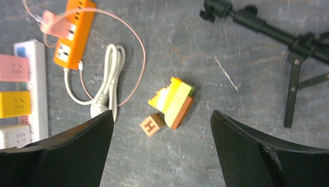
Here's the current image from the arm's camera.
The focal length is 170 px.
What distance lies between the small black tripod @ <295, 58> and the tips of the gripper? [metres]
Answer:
0.194m
